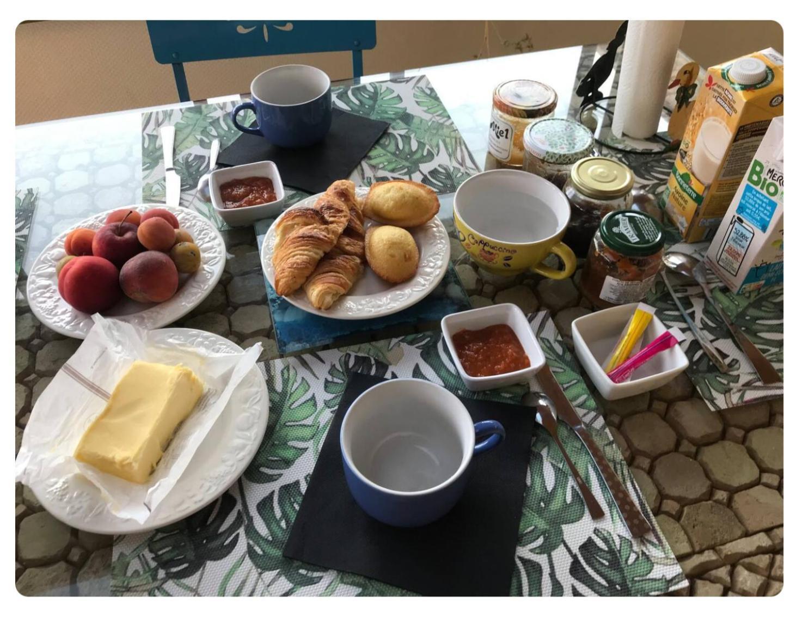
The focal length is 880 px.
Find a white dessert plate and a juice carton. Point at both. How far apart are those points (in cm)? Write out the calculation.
White dessert plate: at (197, 475), depth: about 69.4 cm
Juice carton: at (723, 140), depth: about 80.1 cm
Difference in the image plane: about 53.8 cm
Depth difference = 80.1 - 69.4 = 10.7 cm
Distance = sqrt(difference in the image plane^2 + depth difference^2) = sqrt(53.8^2 + 10.7^2) = 54.9 cm
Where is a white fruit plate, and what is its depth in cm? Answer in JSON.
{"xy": [126, 306], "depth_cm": 81.8}
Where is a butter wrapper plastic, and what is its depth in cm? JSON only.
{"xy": [90, 402], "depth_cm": 72.2}
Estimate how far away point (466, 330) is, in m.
0.792
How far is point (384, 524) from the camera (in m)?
0.680
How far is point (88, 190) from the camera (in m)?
0.957
